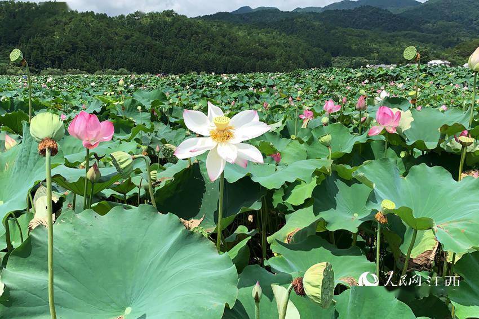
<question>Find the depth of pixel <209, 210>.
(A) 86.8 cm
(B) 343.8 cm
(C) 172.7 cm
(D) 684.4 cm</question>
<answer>(C)</answer>
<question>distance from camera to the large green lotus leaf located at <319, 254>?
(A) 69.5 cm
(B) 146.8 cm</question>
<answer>(B)</answer>
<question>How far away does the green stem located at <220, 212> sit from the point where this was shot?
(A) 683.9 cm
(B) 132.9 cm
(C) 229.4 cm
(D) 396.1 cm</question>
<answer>(B)</answer>
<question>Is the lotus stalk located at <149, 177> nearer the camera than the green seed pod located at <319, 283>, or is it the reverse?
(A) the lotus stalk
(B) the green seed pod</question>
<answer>(B)</answer>
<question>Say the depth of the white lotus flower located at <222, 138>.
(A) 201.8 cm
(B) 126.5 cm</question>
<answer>(B)</answer>
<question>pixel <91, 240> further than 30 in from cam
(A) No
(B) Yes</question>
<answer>(B)</answer>
